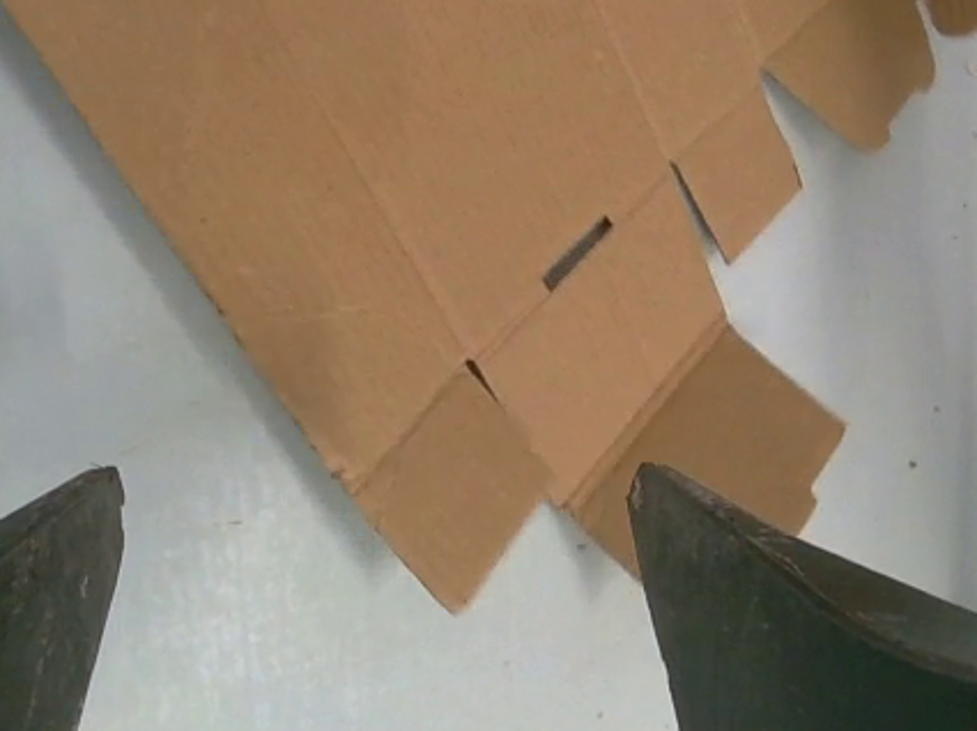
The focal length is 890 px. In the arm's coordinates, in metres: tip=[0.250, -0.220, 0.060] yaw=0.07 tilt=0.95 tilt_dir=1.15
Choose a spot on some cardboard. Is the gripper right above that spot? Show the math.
Cardboard: pixel (408, 54)
Going straight down, the gripper lands at: (242, 442)
Error right in the picture ≈ 0.040 m
Error up in the picture ≈ 0.086 m
Picture right, in the arm's axes = (cos(yaw), sin(yaw)) = (cos(0.07), sin(0.07)) = (0.998, 0.070)
Picture up, in the arm's axes = (-sin(yaw), cos(yaw)) = (-0.070, 0.998)
Move = error right × picture right + error up × picture up = 0.040 × (0.998, 0.070) + 0.086 × (-0.070, 0.998) = (0.034, 0.089) m
New position = tip + move = (0.250, -0.220) + (0.034, 0.089) = (0.284, -0.131) m
Distance to move = √(0.034² + 0.089²) = 0.095 m
Lined up (within 0.02 m)? 0.095 ≥ 0.02, so no
